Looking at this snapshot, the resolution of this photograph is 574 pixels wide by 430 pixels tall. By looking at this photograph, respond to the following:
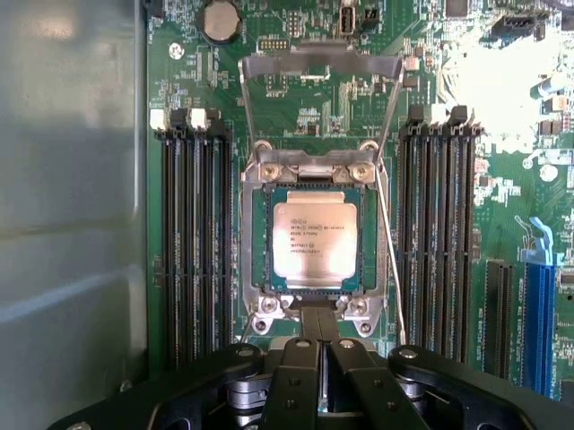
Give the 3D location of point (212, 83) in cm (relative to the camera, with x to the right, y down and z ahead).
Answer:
(-3.9, -7.2, 18.6)

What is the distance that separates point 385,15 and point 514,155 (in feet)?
0.32

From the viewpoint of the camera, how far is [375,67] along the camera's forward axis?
128 mm

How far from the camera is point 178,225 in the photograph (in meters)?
0.19

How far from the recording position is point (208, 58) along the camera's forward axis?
0.19 m

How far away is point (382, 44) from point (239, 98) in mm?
79

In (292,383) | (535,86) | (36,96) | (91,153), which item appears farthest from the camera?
(535,86)

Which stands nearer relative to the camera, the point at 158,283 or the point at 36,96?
the point at 36,96

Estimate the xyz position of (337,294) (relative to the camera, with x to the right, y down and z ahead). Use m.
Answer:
(0.026, 0.039, 0.181)

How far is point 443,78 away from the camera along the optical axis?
0.18 meters

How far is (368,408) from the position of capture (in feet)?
0.24

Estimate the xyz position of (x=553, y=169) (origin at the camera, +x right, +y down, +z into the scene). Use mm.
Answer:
(136, -25, 178)

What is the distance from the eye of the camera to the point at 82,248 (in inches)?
5.50

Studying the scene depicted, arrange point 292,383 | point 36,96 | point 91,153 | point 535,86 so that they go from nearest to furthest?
point 292,383 < point 36,96 < point 91,153 < point 535,86

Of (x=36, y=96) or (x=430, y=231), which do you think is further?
(x=430, y=231)

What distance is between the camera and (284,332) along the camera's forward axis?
0.19 m

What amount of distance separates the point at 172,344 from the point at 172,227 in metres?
0.07

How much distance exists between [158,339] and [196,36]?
16.5 cm

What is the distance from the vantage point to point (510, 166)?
0.18 metres

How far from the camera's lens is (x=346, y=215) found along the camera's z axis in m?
0.18

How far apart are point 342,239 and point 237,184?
62mm

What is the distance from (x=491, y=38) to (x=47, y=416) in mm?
257

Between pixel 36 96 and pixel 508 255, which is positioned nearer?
pixel 36 96
